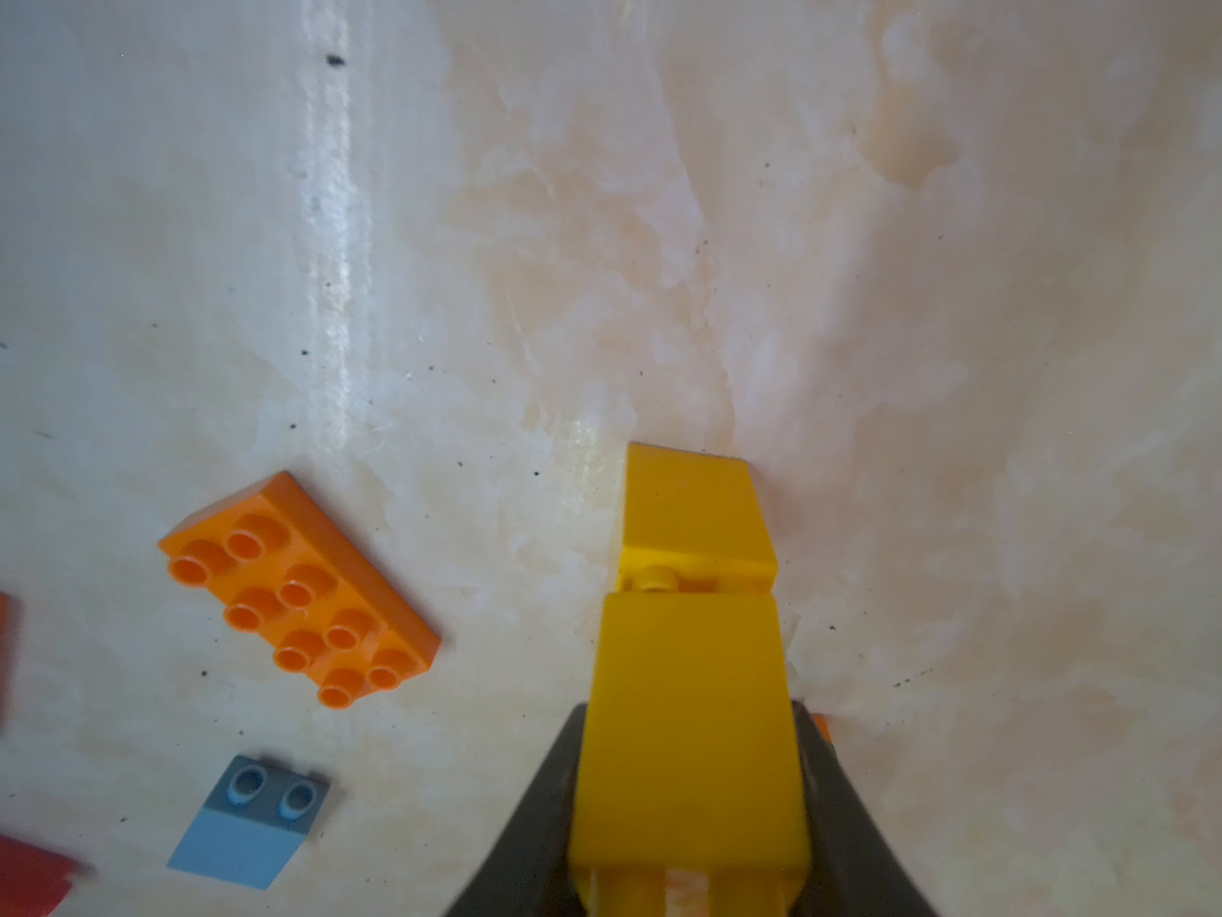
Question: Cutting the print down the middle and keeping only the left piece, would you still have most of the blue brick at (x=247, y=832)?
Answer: yes

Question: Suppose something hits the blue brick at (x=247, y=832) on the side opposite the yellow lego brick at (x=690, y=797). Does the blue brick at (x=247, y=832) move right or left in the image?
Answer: right

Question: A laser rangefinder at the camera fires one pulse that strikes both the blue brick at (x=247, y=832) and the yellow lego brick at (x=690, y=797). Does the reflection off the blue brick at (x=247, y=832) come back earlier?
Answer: no

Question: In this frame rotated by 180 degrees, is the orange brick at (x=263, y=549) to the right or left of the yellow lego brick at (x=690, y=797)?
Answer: right

